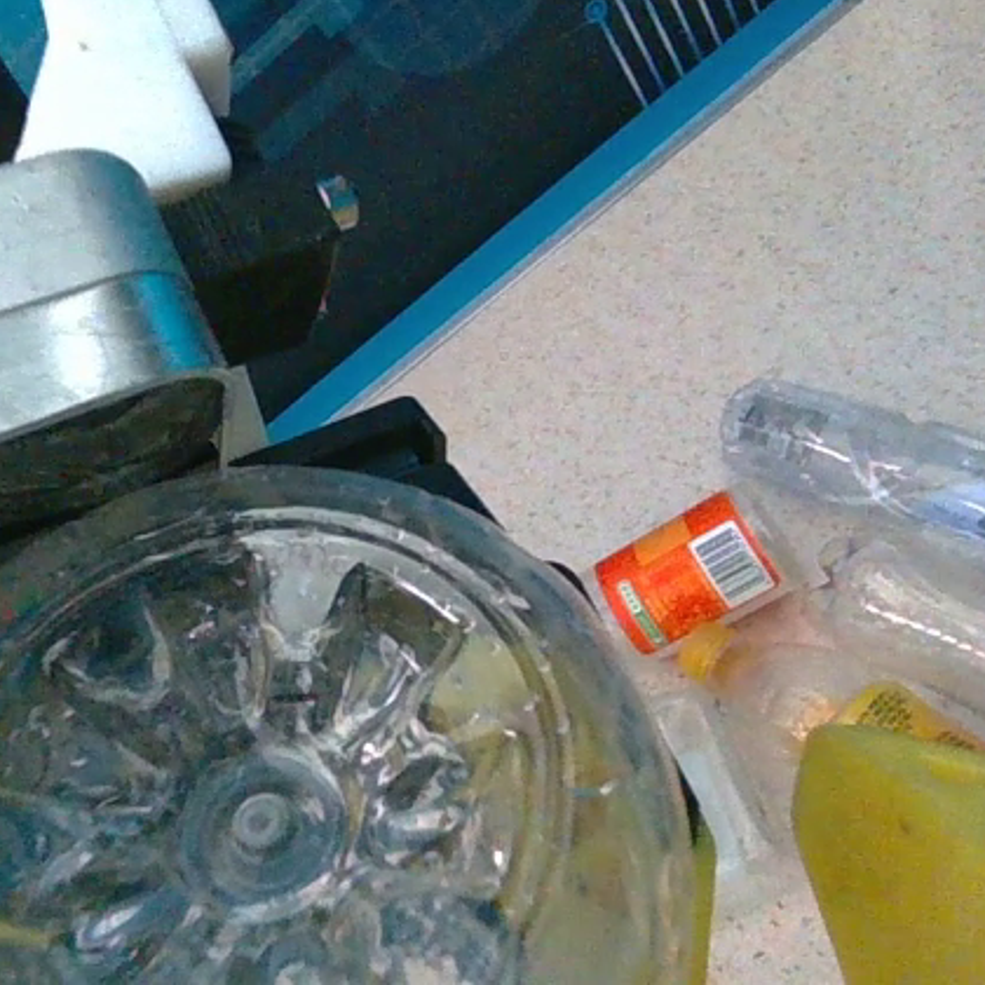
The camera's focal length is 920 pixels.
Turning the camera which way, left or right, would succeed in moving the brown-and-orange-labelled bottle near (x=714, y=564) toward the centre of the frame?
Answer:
right
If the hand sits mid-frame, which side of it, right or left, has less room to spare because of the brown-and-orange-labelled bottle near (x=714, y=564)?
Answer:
right
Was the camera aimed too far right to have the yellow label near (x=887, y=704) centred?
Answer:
no
